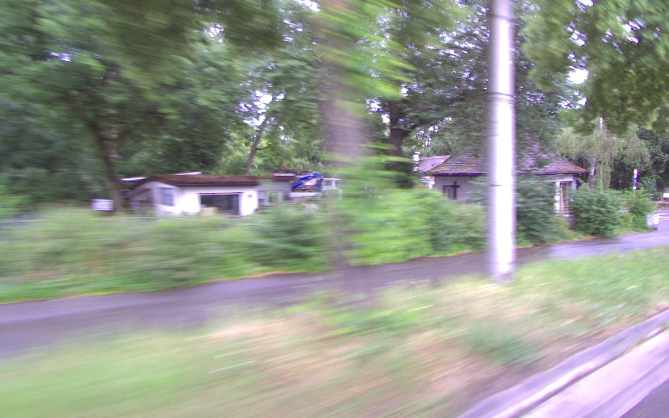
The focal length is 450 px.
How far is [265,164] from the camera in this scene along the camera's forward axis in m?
36.4

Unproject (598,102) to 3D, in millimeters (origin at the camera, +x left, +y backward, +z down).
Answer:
(-8736, -14637, -3397)

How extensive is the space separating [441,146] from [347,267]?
2245 inches

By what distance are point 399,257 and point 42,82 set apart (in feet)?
40.8

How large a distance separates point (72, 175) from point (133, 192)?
311 cm

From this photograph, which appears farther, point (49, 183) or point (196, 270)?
point (49, 183)

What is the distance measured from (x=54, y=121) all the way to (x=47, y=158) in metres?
4.63

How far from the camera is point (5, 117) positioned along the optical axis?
1920 cm

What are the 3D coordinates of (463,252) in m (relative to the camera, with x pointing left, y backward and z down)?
(-3.13, -10.88, 1.00)

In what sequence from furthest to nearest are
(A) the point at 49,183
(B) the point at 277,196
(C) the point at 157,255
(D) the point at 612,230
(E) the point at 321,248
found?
(B) the point at 277,196
(A) the point at 49,183
(D) the point at 612,230
(E) the point at 321,248
(C) the point at 157,255

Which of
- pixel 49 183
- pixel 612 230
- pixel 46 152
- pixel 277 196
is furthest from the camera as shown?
pixel 277 196

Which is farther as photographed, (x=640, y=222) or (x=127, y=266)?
(x=640, y=222)

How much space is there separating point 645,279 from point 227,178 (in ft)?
53.2

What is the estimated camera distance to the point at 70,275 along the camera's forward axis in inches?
249

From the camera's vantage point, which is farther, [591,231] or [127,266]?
[591,231]

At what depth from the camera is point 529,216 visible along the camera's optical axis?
1341 cm

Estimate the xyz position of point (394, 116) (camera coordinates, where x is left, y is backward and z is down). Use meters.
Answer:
(-2.92, -21.79, -4.34)

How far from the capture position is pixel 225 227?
8.22 meters

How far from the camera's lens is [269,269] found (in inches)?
313

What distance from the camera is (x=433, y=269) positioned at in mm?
8430

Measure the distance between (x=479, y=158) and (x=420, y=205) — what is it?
20.2 meters

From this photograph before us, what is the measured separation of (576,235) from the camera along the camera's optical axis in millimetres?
15388

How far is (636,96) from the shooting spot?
13.2 meters
